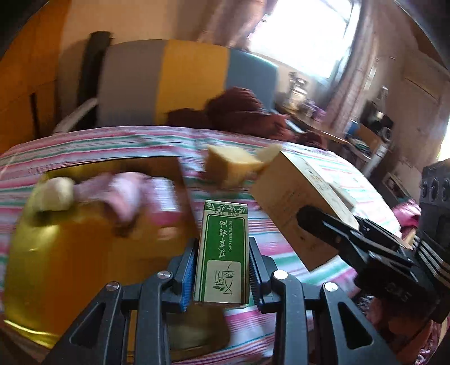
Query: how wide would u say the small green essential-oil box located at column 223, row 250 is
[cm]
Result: 2.9
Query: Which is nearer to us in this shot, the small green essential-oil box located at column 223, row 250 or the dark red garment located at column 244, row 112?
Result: small green essential-oil box
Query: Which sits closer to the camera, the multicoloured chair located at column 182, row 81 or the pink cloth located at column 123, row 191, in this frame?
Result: pink cloth
